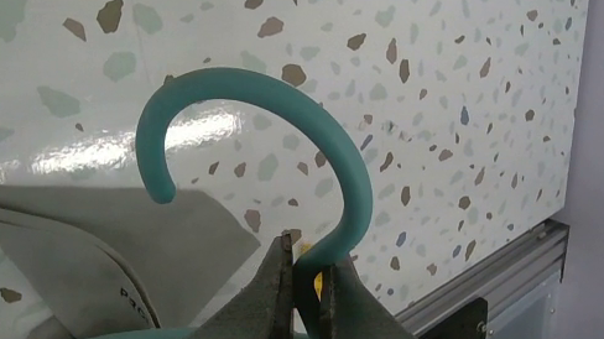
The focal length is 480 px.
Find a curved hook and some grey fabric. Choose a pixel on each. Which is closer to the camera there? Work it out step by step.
Curved hook: pixel (254, 88), depth ≈ 10.1 cm
Grey fabric: pixel (116, 261), depth ≈ 29.1 cm
Depths: 10.1 < 29.1
Closer: curved hook
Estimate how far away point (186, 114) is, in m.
0.307
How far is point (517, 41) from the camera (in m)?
0.513
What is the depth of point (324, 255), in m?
0.118
